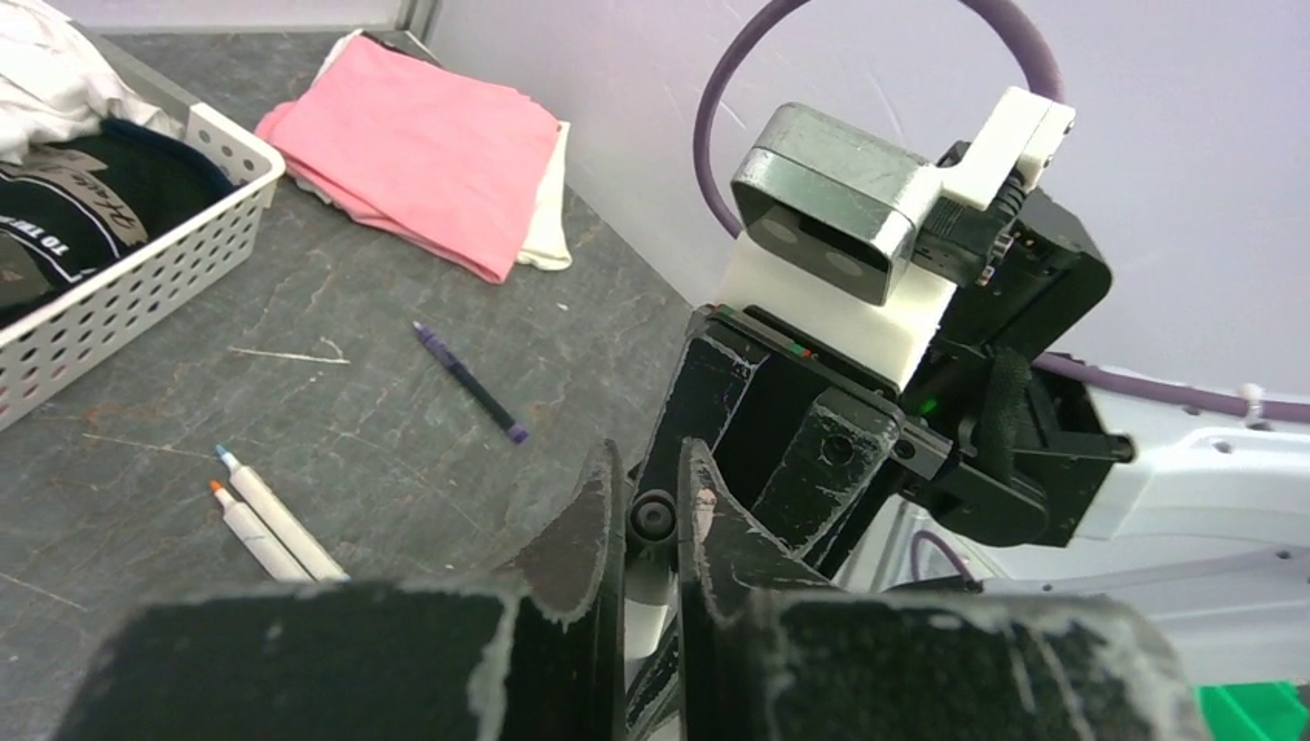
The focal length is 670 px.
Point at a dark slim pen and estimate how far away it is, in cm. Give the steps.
Pixel: (430, 338)
Endpoints: (413, 323), (524, 440)
Apparent size = sqrt((524 - 413)**2 + (440 - 323)**2) = 161 px
Real size ~ 12.1 cm
Distance from the camera = focal length * real size / apparent size = 670 * 12.1 / 161 = 50.4 cm
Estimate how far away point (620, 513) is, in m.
0.100
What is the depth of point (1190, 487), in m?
0.256
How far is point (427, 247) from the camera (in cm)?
54.4
